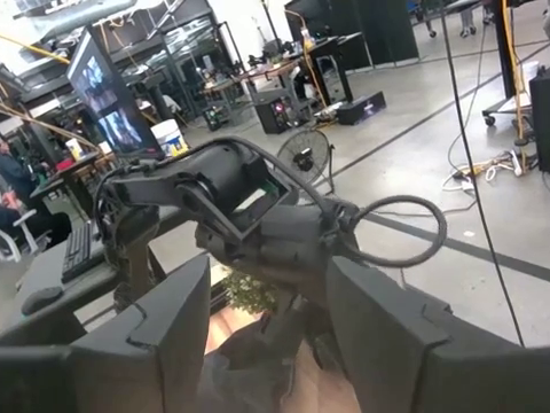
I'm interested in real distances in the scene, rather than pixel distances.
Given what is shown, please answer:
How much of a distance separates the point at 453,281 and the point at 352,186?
1.416 meters

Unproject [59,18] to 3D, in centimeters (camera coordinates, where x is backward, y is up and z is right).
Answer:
(-467.0, 251.2, -288.8)

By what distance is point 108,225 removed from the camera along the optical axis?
1.590 feet

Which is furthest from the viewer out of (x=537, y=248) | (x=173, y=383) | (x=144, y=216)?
(x=537, y=248)

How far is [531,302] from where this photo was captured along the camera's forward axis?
5.265 ft

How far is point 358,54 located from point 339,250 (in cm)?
549.4

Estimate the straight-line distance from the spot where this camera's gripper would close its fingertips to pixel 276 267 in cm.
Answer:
21.6

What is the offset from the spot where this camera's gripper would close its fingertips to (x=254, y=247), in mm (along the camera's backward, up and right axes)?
(-215, -16, -18)

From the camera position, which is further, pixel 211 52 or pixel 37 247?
pixel 211 52

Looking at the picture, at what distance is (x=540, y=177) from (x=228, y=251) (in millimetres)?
2544

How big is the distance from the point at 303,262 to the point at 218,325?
52.3 cm

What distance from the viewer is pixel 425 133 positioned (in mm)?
3507

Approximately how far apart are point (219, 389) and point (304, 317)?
0.238 metres

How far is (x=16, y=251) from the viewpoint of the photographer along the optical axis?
3.359m

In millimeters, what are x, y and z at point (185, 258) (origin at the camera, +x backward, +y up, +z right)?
(-2826, -406, -703)

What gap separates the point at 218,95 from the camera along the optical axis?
5.859 metres

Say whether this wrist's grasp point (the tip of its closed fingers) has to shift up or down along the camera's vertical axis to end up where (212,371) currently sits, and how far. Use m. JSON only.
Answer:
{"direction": "down", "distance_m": 0.237}

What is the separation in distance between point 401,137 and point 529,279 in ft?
7.109

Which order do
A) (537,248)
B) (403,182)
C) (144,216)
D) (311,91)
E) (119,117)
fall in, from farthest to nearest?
(311,91) → (403,182) → (537,248) → (119,117) → (144,216)

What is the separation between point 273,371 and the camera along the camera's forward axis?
1.891ft

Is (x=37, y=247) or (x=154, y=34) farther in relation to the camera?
(x=154, y=34)

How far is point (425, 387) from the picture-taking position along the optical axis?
64mm

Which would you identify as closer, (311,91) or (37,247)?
(37,247)

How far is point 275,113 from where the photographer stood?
5089 millimetres

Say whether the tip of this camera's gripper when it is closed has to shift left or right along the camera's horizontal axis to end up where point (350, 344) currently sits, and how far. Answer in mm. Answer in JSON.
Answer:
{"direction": "right", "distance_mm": 19}

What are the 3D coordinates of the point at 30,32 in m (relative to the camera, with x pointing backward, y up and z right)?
(-4.554, 2.292, -3.219)

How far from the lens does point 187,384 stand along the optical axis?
0.075 m
